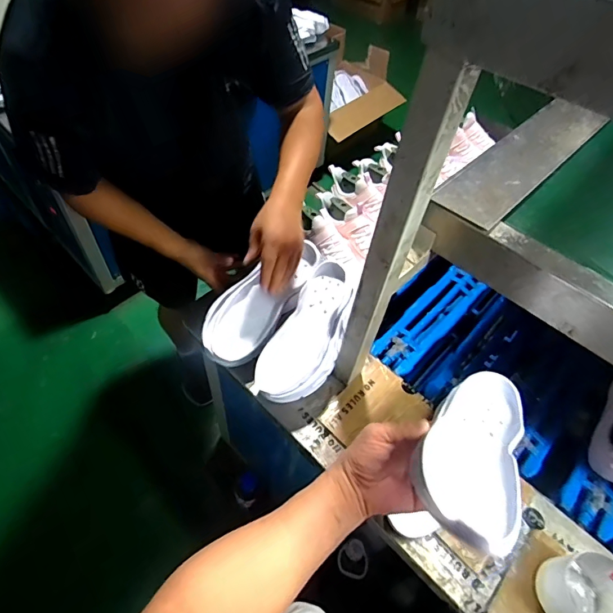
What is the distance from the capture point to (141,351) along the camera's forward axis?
1.56m

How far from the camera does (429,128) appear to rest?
408mm

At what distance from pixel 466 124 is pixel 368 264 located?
881 millimetres

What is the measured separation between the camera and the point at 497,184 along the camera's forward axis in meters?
0.64

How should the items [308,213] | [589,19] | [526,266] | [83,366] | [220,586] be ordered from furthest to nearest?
1. [83,366]
2. [308,213]
3. [526,266]
4. [220,586]
5. [589,19]

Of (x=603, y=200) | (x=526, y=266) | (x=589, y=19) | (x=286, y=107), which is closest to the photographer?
(x=589, y=19)

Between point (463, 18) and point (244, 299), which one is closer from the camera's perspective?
point (463, 18)

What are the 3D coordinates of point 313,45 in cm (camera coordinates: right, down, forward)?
(2.9, -106.6, 168.6)

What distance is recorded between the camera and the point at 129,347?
5.194ft

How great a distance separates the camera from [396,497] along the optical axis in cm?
48.6

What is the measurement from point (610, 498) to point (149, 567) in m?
1.10

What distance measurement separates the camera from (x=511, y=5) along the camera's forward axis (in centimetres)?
28.9

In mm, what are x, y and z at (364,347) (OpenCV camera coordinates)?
(97, 68, 734)

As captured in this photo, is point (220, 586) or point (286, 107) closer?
point (220, 586)

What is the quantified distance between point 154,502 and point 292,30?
4.219 ft

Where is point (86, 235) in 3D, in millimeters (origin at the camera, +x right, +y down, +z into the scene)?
(-751, -243, 1408)

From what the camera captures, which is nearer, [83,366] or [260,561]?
[260,561]

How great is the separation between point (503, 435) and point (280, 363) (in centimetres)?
38.2

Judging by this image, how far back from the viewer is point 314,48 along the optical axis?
1.73 metres

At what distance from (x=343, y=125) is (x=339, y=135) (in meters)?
0.05

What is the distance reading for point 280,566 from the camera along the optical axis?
0.42 m

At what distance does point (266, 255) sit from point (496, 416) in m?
0.41

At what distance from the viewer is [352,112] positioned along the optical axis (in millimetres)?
1985
